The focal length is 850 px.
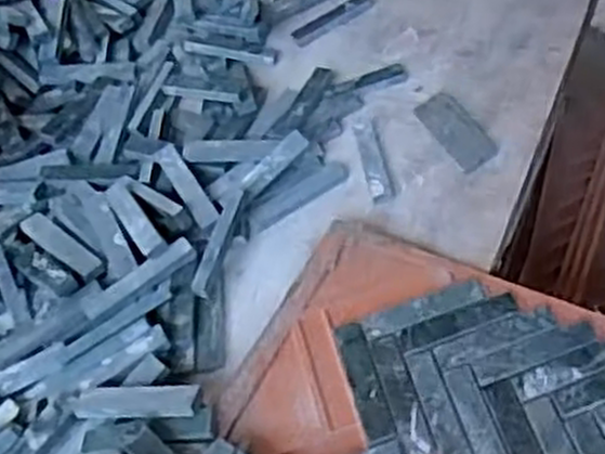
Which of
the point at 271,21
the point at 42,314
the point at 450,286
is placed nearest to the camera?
the point at 450,286

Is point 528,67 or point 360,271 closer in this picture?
point 360,271

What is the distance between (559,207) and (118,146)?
371mm

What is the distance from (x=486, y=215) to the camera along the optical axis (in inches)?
18.38

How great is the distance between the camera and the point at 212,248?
483 millimetres

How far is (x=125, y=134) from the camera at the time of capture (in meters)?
0.557

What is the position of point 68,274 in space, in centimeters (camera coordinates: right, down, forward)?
(-12.1, 2.3, 48.9)

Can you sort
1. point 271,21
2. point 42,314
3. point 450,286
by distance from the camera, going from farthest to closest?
point 271,21
point 42,314
point 450,286

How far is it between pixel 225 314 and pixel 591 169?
15.77 inches

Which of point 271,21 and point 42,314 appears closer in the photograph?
point 42,314

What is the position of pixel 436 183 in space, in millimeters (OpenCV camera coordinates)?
(79, -25, 489)

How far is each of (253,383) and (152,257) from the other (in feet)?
0.320

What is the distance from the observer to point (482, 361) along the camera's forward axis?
0.414 metres

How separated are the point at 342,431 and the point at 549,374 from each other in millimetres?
101

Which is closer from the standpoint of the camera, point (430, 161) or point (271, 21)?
point (430, 161)

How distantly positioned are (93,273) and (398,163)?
0.589ft

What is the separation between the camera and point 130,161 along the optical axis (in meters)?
0.543

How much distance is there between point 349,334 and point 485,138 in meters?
0.147

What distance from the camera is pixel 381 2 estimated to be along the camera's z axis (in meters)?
0.593

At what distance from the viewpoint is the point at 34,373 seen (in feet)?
1.563

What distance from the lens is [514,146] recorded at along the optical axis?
481 mm

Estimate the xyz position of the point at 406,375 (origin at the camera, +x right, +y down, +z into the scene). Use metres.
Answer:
(0.052, 0.071, 0.417)

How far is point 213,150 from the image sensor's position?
523 millimetres
